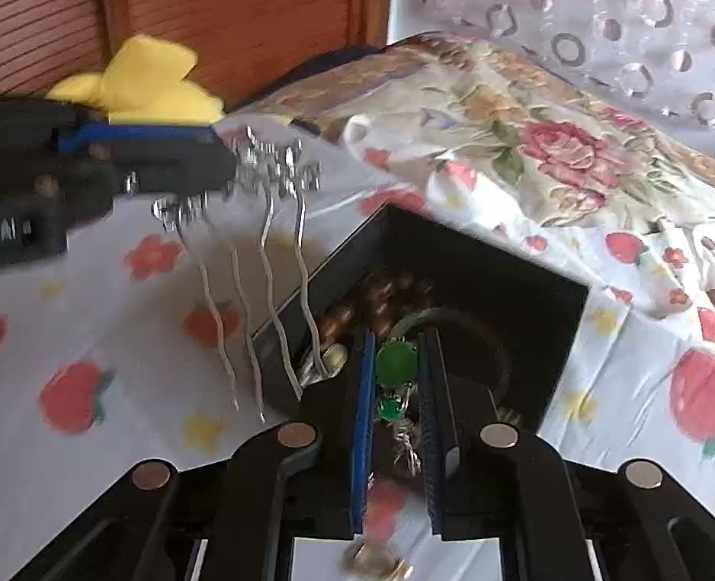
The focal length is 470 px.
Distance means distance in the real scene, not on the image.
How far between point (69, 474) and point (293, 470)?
0.21 meters

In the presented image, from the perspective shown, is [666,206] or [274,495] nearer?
[274,495]

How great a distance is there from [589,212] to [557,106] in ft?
1.44

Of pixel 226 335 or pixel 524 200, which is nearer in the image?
pixel 226 335

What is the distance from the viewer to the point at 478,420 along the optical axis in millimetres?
82

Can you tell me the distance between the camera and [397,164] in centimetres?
74.9

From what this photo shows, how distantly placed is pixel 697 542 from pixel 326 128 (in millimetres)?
849

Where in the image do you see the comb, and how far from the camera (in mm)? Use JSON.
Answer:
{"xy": [266, 264], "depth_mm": 308}

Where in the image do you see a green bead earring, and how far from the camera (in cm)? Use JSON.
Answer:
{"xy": [394, 366], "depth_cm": 11.4}

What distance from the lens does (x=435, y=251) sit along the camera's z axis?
267 mm

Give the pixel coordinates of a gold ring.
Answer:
[372,560]

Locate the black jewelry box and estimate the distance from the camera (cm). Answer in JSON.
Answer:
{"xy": [518, 300], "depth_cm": 25.1}

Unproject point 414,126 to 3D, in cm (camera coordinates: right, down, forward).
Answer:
(11.3, -32.9, 90.5)

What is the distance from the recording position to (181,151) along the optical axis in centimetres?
13.5

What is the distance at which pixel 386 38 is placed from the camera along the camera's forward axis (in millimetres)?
2099

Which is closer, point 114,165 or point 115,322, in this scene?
point 114,165

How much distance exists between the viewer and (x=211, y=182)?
0.483 ft

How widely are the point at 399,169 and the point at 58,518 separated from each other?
67.8 cm

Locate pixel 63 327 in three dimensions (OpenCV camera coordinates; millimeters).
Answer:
(-194, 30, 266)

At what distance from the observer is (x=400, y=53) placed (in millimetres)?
1136

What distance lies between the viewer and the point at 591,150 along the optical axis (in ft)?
3.05
